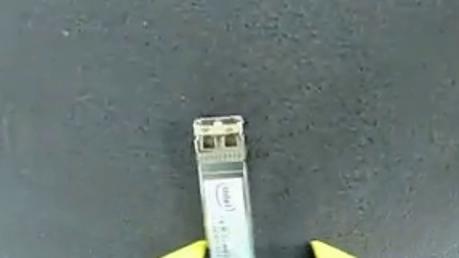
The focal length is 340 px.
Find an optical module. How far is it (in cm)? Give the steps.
Location: (224, 215)
Endpoints: (202, 207), (250, 202)
Size in the image = √((250 − 202)² + (207 − 202)²) = 48 px
Physical size ≈ 1.3 cm
Distance from the camera = focal length × physical size / size in the image = 340 × 1.3 / 48 = 9.2 cm
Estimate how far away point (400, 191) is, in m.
0.10
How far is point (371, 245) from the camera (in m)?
0.10
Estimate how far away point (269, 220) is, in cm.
9.8
